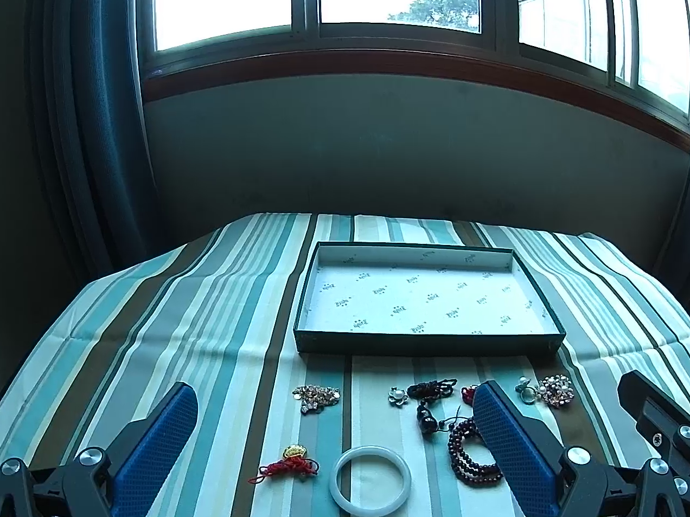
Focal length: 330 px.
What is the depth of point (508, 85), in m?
0.69
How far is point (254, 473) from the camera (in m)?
0.26
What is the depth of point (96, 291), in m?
0.49
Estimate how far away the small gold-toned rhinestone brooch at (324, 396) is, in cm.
33.0
